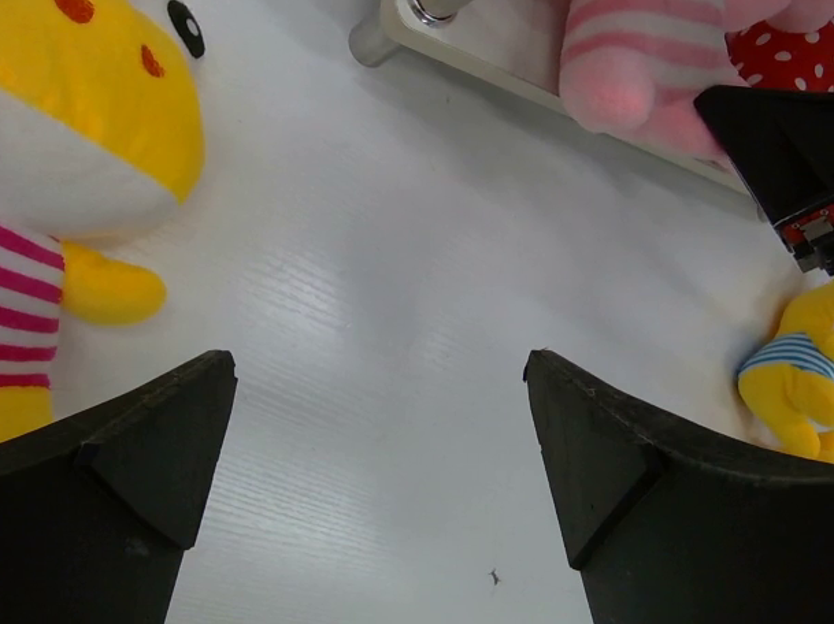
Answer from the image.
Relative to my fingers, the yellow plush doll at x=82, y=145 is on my left.
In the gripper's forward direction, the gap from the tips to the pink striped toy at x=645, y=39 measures 163 mm.
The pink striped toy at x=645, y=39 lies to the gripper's right.
